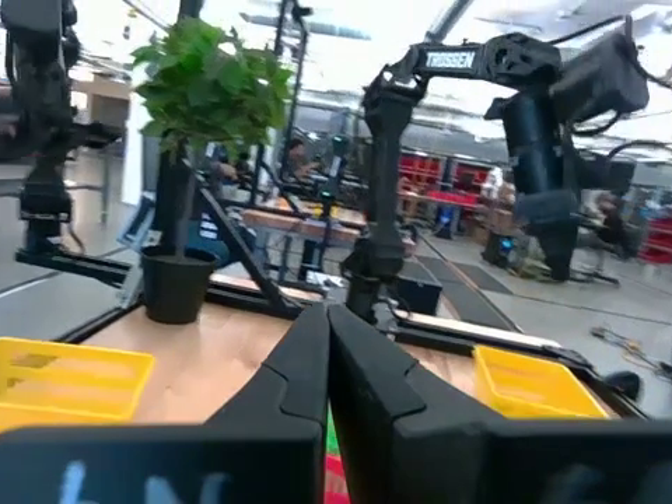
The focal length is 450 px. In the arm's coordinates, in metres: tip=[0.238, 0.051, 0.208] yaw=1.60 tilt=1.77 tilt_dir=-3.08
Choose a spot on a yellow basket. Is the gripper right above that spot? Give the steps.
Yellow basket: pixel (24, 384)
Spot straight below the gripper: below the picture
Offset right in the picture ≈ -0.238 m
Offset up in the picture ≈ 0.302 m
Picture right, in the arm's axes = (cos(yaw), sin(yaw)) = (cos(1.60), sin(1.60)) = (-0.029, 1.000)
Picture up, in the arm's axes = (-sin(yaw), cos(yaw)) = (-1.000, -0.029)
Move = offset right × picture right + offset up × picture up = -0.238 × (-0.029, 1.000) + 0.302 × (-1.000, -0.029) = (-0.295, -0.247) m
Target = tip + move = (0.238, 0.051) + (-0.295, -0.247) = (-0.057, -0.196) m
Distance to move = √((-0.295)² + (-0.247)²) = 0.385 m
Lined up (within 0.02 m)? 0.385 ≥ 0.02, so no
